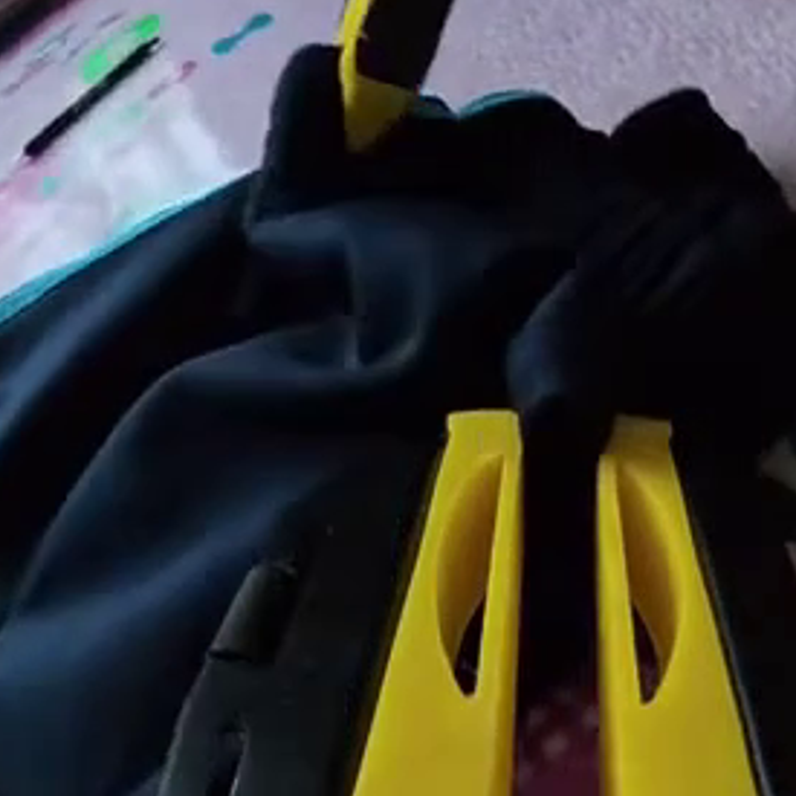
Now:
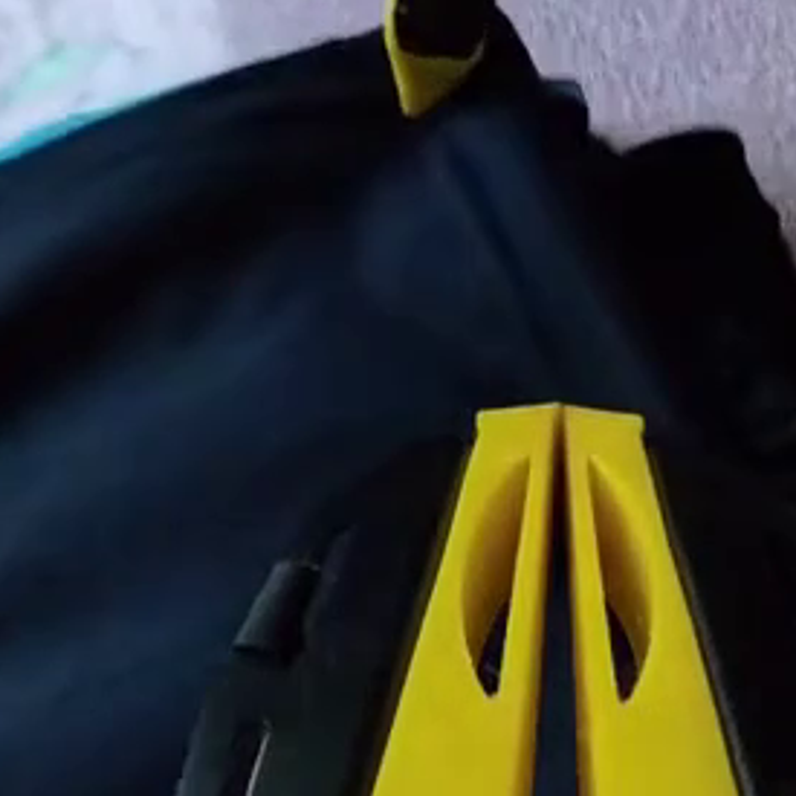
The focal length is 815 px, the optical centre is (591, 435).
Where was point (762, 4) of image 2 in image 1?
[721, 20]
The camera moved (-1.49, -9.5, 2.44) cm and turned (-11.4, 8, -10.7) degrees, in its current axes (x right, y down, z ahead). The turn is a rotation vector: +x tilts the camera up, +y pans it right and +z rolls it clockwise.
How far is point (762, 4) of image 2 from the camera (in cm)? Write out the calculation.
Same point in image 1: (721, 20)
Lens distortion: too large to triangulate
Depth by eye ~ 35.4 cm
